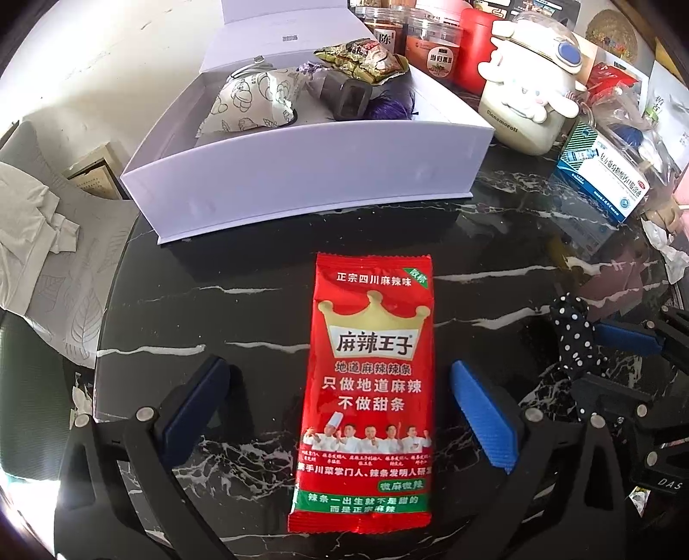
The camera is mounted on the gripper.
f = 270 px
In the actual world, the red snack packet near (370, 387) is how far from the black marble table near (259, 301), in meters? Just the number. 0.070
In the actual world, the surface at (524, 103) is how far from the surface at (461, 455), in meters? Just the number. 0.268
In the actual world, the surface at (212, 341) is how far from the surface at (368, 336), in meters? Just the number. 0.077
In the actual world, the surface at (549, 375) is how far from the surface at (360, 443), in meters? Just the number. 0.113
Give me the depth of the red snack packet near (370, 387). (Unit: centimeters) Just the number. 10.1
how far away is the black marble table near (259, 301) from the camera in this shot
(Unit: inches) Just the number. 5.2
